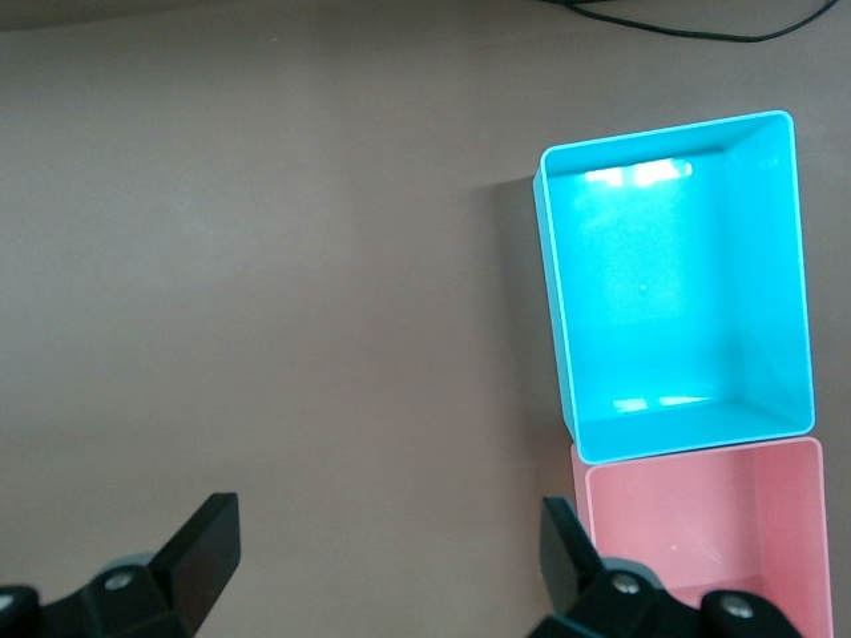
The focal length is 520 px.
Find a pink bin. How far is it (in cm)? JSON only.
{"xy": [722, 517], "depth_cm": 64.0}
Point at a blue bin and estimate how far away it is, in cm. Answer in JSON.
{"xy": [669, 226], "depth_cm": 60.7}
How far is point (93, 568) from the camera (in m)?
0.67
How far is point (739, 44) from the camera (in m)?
0.58
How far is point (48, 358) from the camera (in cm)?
63.7
